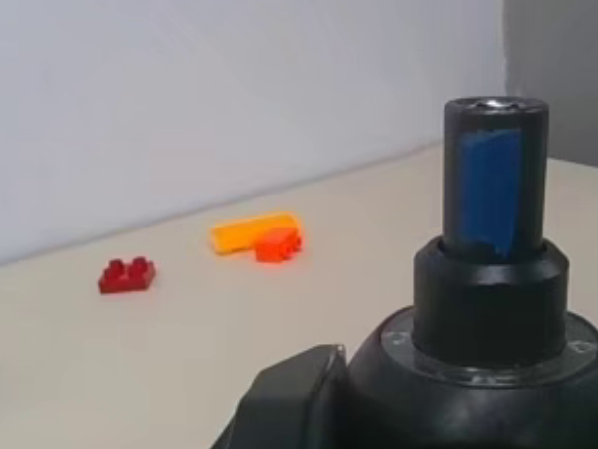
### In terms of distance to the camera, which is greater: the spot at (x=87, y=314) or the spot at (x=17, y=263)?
The spot at (x=17, y=263).

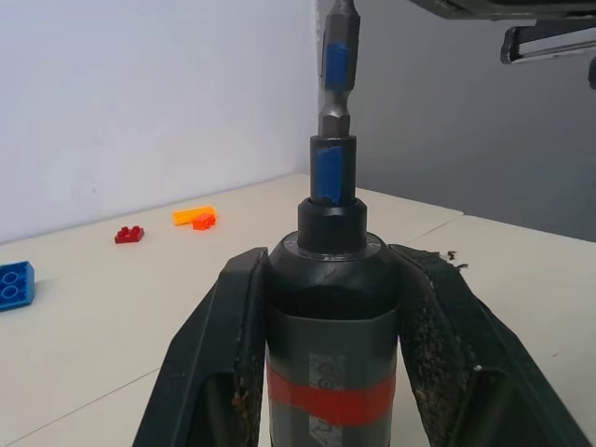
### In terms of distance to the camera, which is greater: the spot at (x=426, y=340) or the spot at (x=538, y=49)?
The spot at (x=538, y=49).

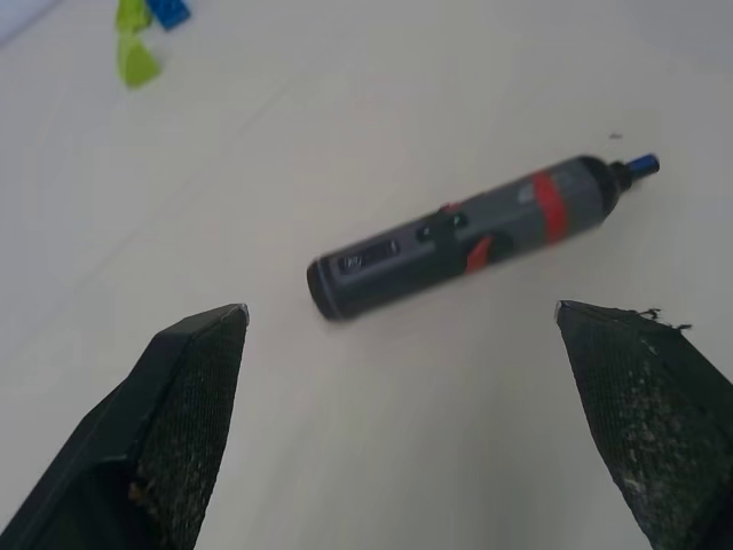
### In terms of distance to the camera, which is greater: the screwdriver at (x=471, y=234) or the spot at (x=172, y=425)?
The screwdriver at (x=471, y=234).

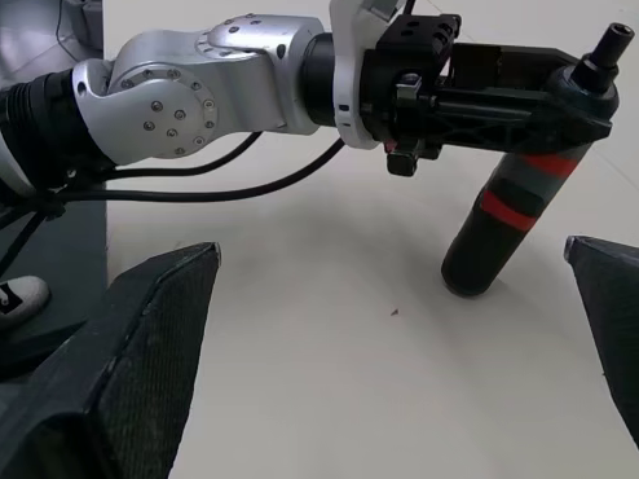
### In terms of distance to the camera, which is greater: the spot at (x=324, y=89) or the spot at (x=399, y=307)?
The spot at (x=399, y=307).

